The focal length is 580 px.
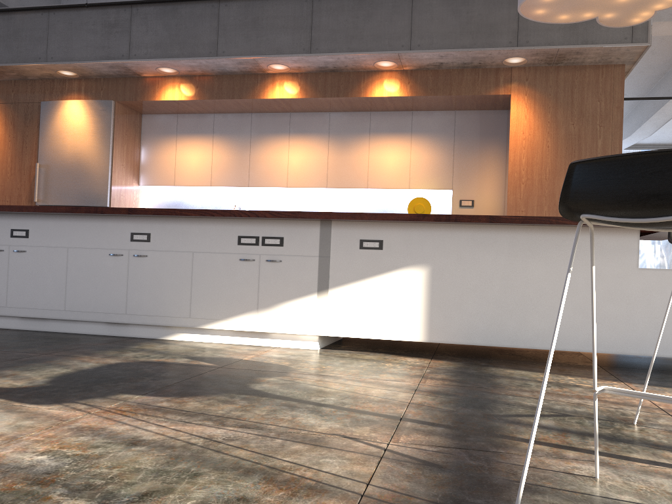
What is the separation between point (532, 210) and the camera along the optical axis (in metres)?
5.84

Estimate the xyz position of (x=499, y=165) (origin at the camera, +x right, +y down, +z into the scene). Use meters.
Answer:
(1.53, -1.10, 6.45)

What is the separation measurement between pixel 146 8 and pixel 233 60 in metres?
1.12

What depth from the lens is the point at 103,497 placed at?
1364mm

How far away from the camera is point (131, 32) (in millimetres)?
6192

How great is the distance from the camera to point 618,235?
370cm

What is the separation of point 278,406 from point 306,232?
6.28 ft

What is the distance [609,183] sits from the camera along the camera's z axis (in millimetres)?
1262

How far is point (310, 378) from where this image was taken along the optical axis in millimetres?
2983

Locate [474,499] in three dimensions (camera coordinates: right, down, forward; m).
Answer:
(0.28, 0.59, 1.45)

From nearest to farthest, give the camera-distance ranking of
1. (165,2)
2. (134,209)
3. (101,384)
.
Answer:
(101,384)
(134,209)
(165,2)

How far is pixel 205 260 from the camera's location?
167 inches

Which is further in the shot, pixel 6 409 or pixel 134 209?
pixel 134 209

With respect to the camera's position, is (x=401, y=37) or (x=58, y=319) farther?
(x=401, y=37)

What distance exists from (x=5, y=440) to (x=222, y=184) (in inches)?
218

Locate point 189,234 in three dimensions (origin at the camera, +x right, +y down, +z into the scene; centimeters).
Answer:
(-125, -22, 426)

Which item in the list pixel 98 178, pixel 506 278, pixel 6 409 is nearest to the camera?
pixel 6 409

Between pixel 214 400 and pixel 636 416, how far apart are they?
5.57 feet

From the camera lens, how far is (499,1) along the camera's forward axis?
547 centimetres

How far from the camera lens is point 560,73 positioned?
19.1 ft

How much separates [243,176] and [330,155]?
43.1 inches

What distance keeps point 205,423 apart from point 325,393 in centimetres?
71

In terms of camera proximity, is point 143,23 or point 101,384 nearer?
point 101,384
